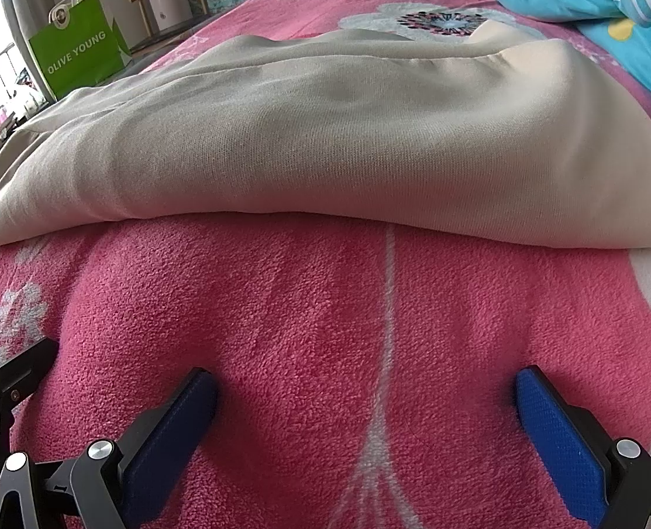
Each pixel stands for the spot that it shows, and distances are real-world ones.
How far from the spot at (91, 65) is the spot at (230, 525)?
Answer:
About 0.803 m apart.
What's the depth of the spot at (450, 413) in this frame?
Answer:
Estimated at 0.103 m.
How do the spot at (91, 65) and the spot at (613, 40) compare, which is closer to the camera?
Answer:
the spot at (613, 40)
Would you say the spot at (230, 525) sits under 0.044 m away from the camera? Answer yes or no.
Answer:
no
Estimate the distance between the camera and the spot at (533, 483).
Answer:
The depth is 0.086 m.
What depth does the camera see the spot at (563, 472) at?
Answer:
About 0.069 m from the camera.
Quick one: depth of the spot at (485, 518)?
Answer:
It's roughly 0.083 m from the lens.
